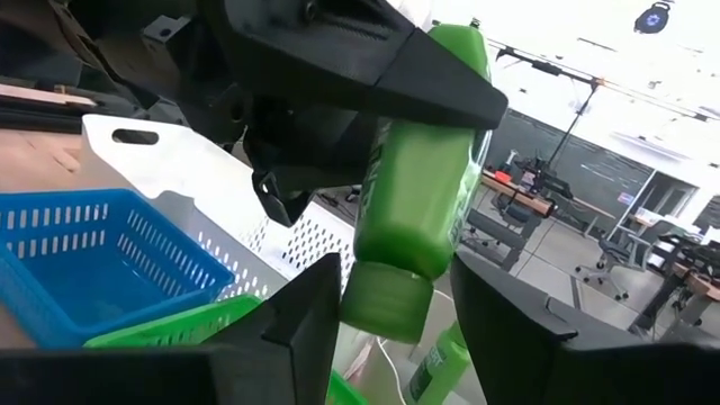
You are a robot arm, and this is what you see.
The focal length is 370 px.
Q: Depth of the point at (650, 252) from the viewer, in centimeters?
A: From where the picture was taken, the point at (650, 252) is about 352.9 cm away.
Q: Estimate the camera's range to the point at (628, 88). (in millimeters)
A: From where the picture was taken, the point at (628, 88) is about 3426 mm away.
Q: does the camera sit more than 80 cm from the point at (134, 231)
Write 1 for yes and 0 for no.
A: 0
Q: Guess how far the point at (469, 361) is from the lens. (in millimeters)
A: Relative to the camera, the point at (469, 361) sits at a depth of 281 mm.
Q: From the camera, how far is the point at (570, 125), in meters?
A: From the viewpoint of this photo, the point at (570, 125) is 3.662 m away.
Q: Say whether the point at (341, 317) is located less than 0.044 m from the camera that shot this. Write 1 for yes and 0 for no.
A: 0
